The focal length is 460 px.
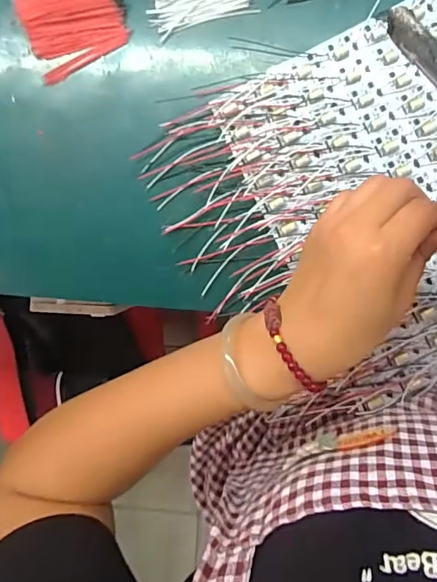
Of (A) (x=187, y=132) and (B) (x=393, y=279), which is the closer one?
(B) (x=393, y=279)

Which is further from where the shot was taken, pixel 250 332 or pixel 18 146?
pixel 18 146

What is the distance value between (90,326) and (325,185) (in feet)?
1.53

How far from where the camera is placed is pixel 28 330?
0.74 meters

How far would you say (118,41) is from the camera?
396mm

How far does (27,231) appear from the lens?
1.439ft

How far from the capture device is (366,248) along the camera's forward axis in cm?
23.3

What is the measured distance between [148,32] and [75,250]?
0.663 ft

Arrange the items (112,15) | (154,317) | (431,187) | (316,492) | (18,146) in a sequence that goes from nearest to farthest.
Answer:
(316,492) → (431,187) → (112,15) → (18,146) → (154,317)

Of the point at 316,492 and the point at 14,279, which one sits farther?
the point at 14,279

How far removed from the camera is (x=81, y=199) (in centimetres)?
42.3

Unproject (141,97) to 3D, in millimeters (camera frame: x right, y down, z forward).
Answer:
(-66, -171, 397)

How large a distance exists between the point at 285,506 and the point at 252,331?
0.10 m

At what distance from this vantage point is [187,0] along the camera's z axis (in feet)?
1.23

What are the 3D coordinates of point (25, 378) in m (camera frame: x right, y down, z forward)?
(-0.269, 0.114, 0.753)

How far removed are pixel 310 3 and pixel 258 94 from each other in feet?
0.30

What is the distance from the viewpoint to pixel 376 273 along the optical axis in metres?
0.23

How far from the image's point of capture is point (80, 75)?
41.0 cm

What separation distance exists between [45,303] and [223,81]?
275mm

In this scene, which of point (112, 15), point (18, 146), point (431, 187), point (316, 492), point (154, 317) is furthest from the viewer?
point (154, 317)

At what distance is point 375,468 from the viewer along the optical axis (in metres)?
0.27

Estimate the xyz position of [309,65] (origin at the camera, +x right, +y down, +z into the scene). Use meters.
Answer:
(0.076, -0.192, 0.360)

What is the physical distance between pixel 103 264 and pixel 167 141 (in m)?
0.12
